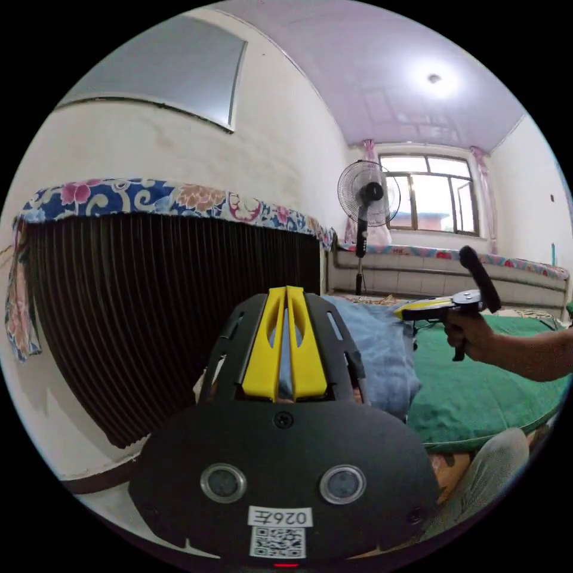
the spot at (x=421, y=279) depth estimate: 1461 mm
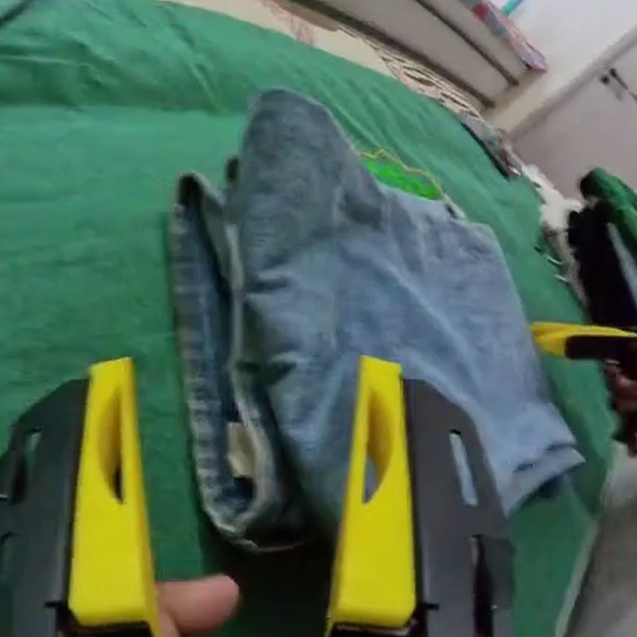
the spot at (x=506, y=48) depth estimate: 2325 mm
